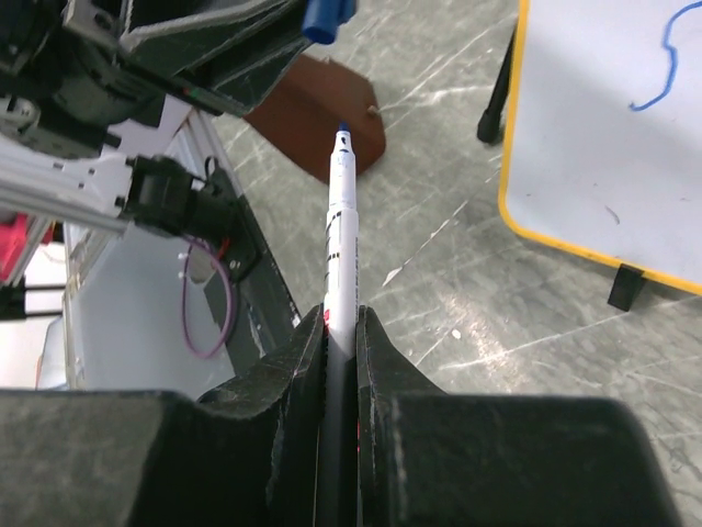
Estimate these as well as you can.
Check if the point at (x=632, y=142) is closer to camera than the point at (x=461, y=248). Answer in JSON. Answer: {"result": true}
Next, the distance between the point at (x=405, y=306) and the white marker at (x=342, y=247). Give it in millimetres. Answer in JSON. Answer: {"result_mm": 270}
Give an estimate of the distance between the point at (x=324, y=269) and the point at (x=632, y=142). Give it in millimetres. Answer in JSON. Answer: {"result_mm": 307}
